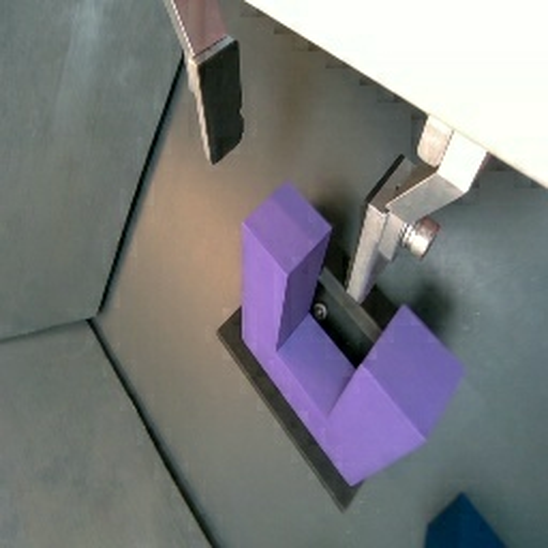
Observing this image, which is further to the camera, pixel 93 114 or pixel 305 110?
pixel 93 114

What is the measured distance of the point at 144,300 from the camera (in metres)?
0.334

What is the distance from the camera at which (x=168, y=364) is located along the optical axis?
1.061 feet

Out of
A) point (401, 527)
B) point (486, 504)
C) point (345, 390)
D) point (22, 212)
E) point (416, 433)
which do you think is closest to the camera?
point (416, 433)

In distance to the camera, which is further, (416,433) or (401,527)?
(401,527)

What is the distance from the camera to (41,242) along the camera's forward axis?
328mm

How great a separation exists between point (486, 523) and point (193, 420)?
229 mm

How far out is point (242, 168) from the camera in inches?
10.33

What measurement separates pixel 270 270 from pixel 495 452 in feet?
0.505

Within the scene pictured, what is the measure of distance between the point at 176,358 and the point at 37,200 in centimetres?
17.2

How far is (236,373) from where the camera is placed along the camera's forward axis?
281mm

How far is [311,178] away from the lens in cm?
23.4

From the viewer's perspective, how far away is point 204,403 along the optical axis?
0.992 ft

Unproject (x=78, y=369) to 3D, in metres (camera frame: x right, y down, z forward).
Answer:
(-0.206, 0.078, 0.359)

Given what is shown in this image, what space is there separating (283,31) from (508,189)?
16.2 centimetres

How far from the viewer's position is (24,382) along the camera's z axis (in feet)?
1.159

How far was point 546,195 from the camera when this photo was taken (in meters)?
0.169

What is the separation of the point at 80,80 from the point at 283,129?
0.178 m

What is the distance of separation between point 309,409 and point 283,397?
0.100ft

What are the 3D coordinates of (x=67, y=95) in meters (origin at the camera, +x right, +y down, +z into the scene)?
(-0.170, -0.114, 0.280)

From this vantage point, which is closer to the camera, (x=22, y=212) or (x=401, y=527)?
(x=401, y=527)

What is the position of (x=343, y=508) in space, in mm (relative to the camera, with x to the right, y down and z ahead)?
(45, 105, 198)

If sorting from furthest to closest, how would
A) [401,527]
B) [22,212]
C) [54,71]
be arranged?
1. [22,212]
2. [54,71]
3. [401,527]
